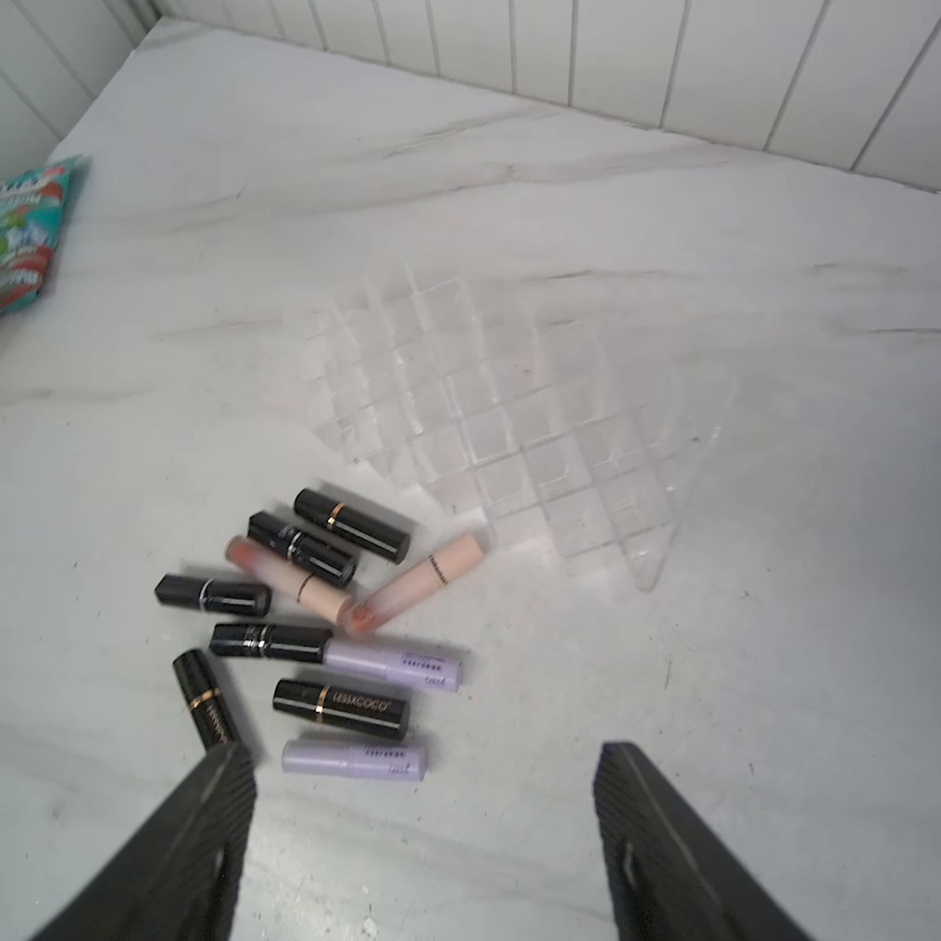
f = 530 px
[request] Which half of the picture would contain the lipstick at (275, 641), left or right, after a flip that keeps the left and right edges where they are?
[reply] Left
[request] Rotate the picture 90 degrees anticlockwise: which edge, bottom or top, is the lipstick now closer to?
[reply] Bottom
